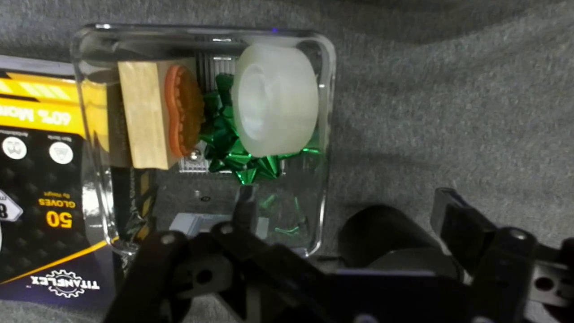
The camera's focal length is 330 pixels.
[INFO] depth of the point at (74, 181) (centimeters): 16.6
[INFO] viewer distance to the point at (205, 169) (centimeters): 22.3
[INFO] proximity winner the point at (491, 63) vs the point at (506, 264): point at (506, 264)
